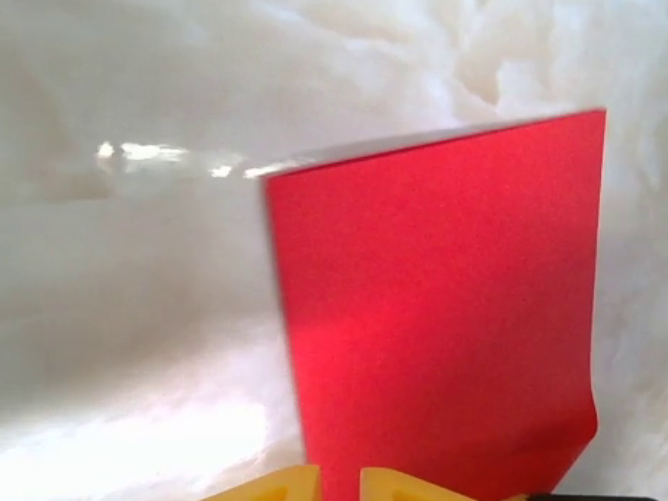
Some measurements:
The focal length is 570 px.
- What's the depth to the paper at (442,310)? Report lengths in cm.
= 13.8
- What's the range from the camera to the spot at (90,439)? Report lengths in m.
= 0.106
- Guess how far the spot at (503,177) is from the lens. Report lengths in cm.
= 13.8
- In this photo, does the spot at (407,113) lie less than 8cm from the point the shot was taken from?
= No
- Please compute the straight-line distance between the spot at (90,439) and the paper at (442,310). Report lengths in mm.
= 82
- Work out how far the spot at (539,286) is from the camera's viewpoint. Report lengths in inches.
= 6.0
